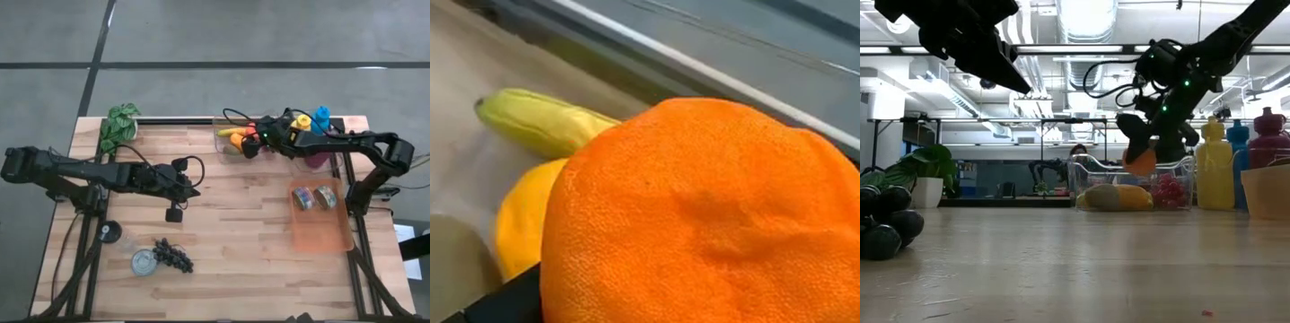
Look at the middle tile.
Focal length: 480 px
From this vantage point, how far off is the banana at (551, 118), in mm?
Looks like 212 mm.
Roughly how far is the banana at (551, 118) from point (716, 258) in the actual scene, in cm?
Approximately 14.5 cm.
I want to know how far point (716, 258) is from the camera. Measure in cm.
Its depth is about 8.1 cm.
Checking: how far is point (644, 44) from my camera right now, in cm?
About 26.7 cm from the camera.
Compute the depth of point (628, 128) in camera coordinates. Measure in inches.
Depth: 3.6 in.
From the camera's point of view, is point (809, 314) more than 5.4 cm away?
yes
